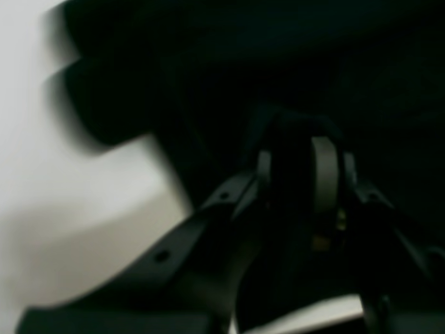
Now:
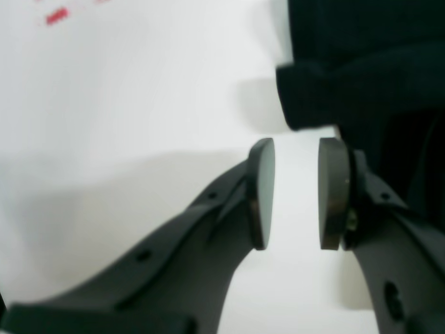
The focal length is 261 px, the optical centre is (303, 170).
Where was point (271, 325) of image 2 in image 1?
[96, 199]
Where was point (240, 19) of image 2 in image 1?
out of view
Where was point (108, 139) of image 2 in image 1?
out of view
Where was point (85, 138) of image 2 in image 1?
out of view
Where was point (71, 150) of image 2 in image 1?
out of view
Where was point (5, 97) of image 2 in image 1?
out of view
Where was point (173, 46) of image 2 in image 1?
out of view
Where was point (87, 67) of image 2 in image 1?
out of view
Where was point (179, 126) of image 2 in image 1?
out of view
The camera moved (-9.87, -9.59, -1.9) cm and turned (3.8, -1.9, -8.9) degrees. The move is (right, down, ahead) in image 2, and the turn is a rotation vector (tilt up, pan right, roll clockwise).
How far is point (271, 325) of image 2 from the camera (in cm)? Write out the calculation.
In image 1: (96, 199)
Lens distortion: small
With the camera's turn undone = (96, 199) rotated by (-3.8, 1.9, 8.9) degrees = (105, 184)
Disparity in x = 105 - 271 = -166 px
Pixels from centre = 105 - 303 = -198 px
Depth = (focal length * move right - pixels from centre * move ahead) / disparity = (261 * (-9.87) - (-198) * (-1.9)) / (-166) = (-2576.07 - 376.2) / (-166) = -2952.27 / (-166) = 17.8 cm
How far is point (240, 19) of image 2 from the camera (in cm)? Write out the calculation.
In image 1: out of view, so can't triangulate
Depth by eye: about 15.2 cm
